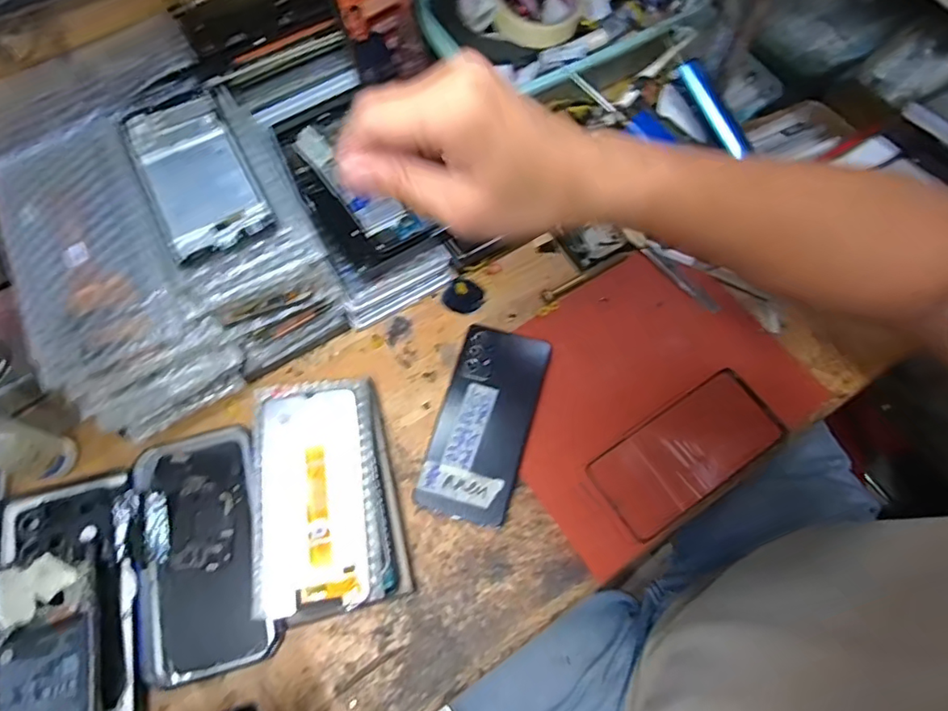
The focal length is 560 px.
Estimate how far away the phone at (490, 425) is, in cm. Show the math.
Opposite edges: (512, 332), (453, 518)
Physical size across the view ~ 16.0 cm
Size in pixels = sqrt((512 - 453)**2 + (518 - 332)**2) = 195 px
Distance = focal length * physical size / size in pixels = 560 * 16.0 / 195 = 45.9 cm
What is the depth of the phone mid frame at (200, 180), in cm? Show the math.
Opposite edges: (170, 107), (231, 250)
Physical size across the view ~ 11.6 cm
Size in pixels = sqrt((231 - 170)**2 + (250 - 107)**2) = 155 px
Distance = focal length * physical size / size in pixels = 560 * 11.6 / 155 = 41.9 cm
